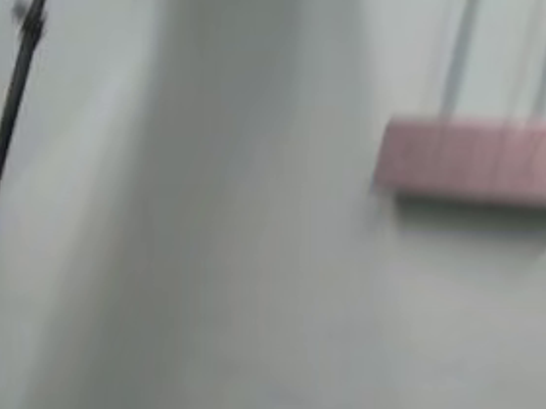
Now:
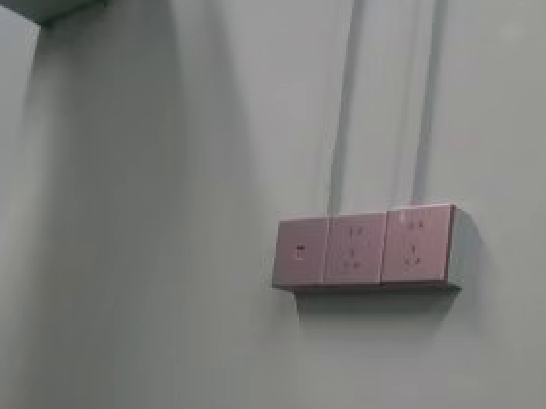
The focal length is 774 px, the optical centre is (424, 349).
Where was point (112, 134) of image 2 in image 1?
[225, 5]
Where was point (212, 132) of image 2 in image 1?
[328, 14]
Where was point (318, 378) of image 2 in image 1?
[408, 289]
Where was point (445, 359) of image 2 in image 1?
[545, 288]
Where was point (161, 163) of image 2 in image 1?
[272, 42]
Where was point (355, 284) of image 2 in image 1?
[460, 197]
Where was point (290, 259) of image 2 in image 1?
[395, 161]
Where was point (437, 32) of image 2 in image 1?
out of view
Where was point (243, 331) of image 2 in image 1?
[338, 230]
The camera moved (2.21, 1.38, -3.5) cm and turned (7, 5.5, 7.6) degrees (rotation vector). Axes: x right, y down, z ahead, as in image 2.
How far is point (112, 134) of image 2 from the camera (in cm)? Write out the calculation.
Match in image 1: (225, 5)
Lens distortion: small
Without the rotation = (225, 5) rotated by (-7, -5.5, -7.6) degrees = (117, 137)
Shift in x = 117 - 112 = 5 px, too small to triangulate
Depth ≈ 133.4 cm
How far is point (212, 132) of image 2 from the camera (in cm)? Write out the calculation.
Match in image 1: (328, 14)
Lens distortion: small
Without the rotation = (328, 14) rotated by (-7, -5.5, -7.6) degrees = (221, 136)
Shift in x = 221 - 212 = 9 px, too small to triangulate
Depth ≈ 117.2 cm
